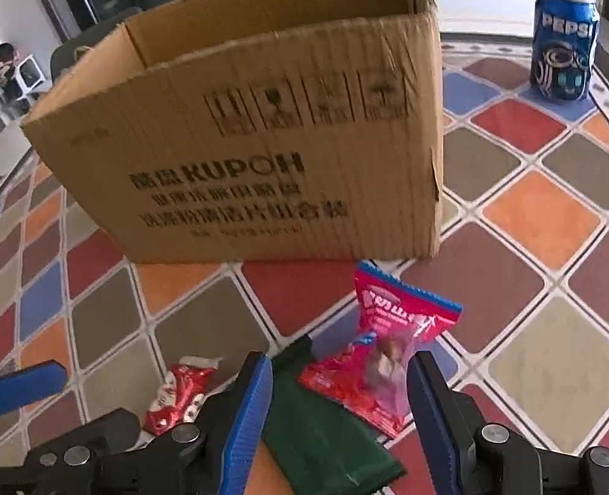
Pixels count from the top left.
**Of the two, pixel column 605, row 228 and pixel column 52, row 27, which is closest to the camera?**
Pixel column 605, row 228.

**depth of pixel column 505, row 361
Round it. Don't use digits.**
Seventeen centimetres.

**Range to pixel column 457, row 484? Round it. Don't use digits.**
Six centimetres.

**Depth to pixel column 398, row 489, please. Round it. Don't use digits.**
Fifteen centimetres.

